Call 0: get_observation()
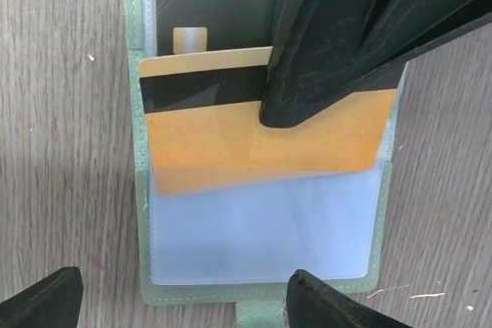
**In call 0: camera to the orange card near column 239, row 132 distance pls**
The depth is 15.0 cm.

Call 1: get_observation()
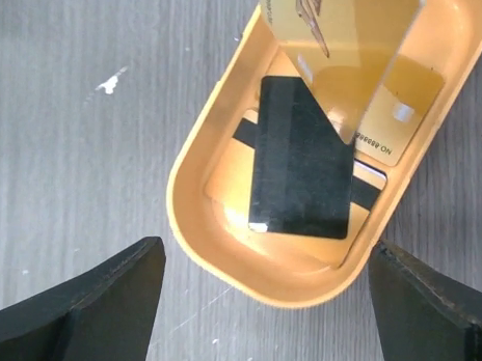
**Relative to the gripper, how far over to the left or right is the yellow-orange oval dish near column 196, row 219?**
For the yellow-orange oval dish near column 196, row 219: 3.8 cm left.

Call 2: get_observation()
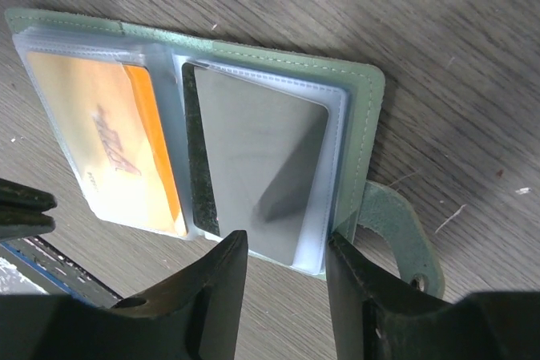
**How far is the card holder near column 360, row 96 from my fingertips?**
7.0 cm, roughly.

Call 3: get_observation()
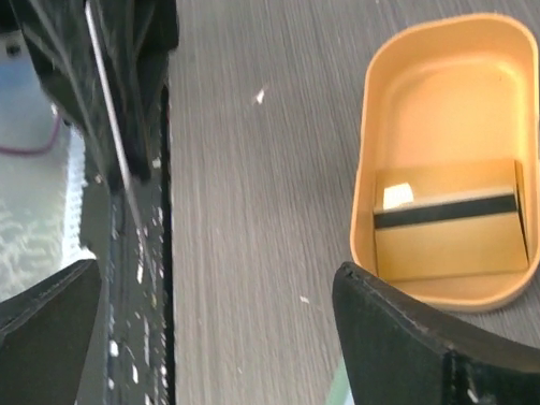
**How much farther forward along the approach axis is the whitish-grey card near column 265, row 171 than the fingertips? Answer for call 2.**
The whitish-grey card near column 265, row 171 is 1.1 cm ahead.

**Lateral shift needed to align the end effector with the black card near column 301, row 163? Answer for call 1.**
Approximately 1.9 cm right.

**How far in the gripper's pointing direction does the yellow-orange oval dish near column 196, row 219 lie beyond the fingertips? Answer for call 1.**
6.5 cm from the fingertips.

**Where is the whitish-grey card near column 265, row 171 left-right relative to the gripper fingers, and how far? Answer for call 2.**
Looks like 0.7 cm left.

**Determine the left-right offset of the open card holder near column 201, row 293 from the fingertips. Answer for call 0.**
Around 0.8 cm right.

